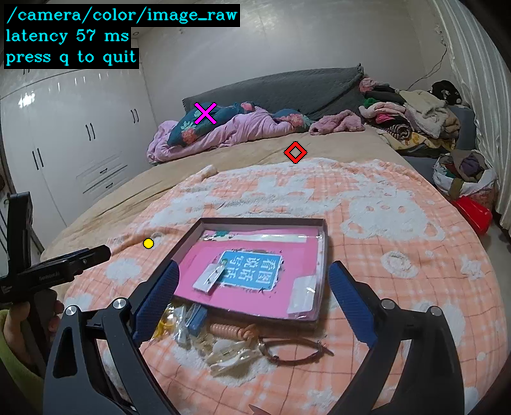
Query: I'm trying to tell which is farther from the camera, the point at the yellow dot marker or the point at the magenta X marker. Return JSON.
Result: {"estimate": "point at the magenta X marker"}
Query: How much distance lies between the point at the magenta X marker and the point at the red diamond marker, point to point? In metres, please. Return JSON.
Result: {"estimate_m": 1.0}
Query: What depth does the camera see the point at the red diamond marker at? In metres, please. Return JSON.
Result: {"estimate_m": 1.0}
